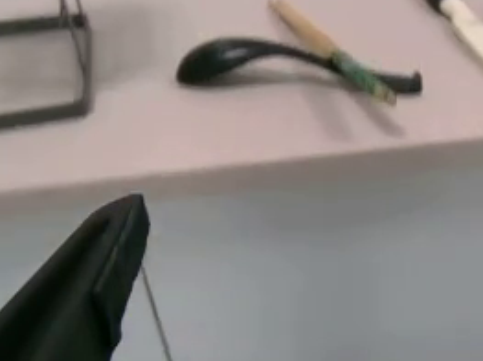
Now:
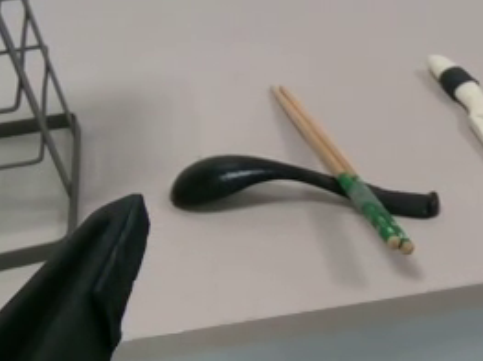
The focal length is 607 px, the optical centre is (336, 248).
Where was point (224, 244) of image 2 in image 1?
[225, 111]
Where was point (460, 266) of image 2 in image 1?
[438, 128]
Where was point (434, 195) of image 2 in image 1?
[417, 75]
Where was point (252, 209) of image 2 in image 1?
[251, 88]
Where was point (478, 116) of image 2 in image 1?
[460, 21]
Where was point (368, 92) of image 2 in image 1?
[360, 6]
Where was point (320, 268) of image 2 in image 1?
[312, 128]
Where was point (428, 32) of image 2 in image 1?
out of view
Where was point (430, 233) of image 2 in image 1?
[413, 105]
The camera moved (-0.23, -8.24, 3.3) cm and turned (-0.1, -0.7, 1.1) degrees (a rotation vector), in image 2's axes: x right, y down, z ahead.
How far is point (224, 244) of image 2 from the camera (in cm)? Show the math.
In image 1: (225, 111)
Lens distortion: small
Corrected for the turn = (225, 111) rotated by (0.1, 0.7, -1.1) degrees = (230, 112)
Disparity in y = 112 - 244 = -132 px
Pixels from centre = 112 - 248 = -136 px
Depth = (focal length · move down - pixels from centre · move ahead) / disparity = (607 · (-8.24) - (-136) · 3.3) / (-132) = (-5001.68 - (-448.8)) / (-132) = -4552.88 / (-132) = 34.5 cm
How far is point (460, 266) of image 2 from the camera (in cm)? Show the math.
In image 1: (438, 128)
Lens distortion: small
Corrected for the turn = (438, 128) rotated by (0.1, 0.7, -1.1) degrees = (443, 125)
Disparity in y = 125 - 266 = -141 px
Pixels from centre = 125 - 248 = -123 px
Depth = (focal length · move down - pixels from centre · move ahead) / disparity = (607 · (-8.24) - (-123) · 3.3) / (-141) = (-5001.68 - (-405.9)) / (-141) = -4595.78 / (-141) = 32.6 cm
